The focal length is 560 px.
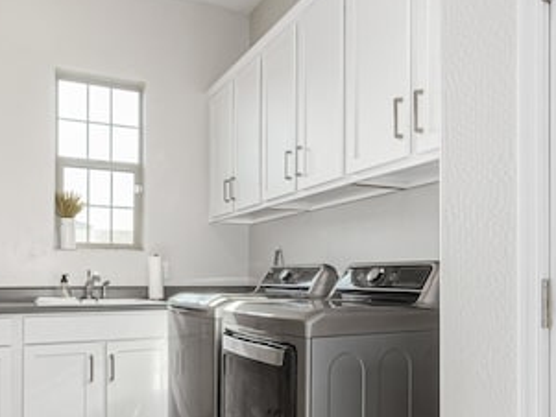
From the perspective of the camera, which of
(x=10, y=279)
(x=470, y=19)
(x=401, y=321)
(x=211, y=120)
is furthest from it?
(x=211, y=120)

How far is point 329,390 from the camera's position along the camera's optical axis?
5.51ft

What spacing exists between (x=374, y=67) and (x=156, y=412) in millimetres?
2371

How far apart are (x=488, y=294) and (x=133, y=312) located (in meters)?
2.53

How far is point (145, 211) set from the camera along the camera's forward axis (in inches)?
158

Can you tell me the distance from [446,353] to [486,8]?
0.82m

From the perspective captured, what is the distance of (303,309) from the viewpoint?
182cm

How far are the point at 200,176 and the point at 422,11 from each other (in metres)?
2.45

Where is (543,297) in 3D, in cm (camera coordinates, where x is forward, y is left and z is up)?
(113, -55, -19)

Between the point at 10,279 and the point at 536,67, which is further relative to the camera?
the point at 10,279

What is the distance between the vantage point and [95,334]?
127 inches

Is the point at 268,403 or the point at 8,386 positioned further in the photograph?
the point at 8,386

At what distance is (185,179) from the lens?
415cm

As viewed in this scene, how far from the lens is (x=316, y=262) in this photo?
10.7 feet

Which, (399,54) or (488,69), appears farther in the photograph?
(399,54)

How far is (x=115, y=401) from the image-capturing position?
3.23 metres

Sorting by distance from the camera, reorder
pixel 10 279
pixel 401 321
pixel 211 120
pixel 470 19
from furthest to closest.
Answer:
pixel 211 120 > pixel 10 279 > pixel 401 321 > pixel 470 19

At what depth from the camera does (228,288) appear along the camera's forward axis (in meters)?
4.17

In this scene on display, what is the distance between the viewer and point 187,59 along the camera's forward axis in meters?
4.28

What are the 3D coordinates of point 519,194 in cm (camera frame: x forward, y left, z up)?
(118, -51, 3)

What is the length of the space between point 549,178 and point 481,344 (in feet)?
1.30

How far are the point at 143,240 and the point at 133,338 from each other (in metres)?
0.85

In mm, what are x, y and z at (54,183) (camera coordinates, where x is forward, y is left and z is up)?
(3789, 1460, 145)
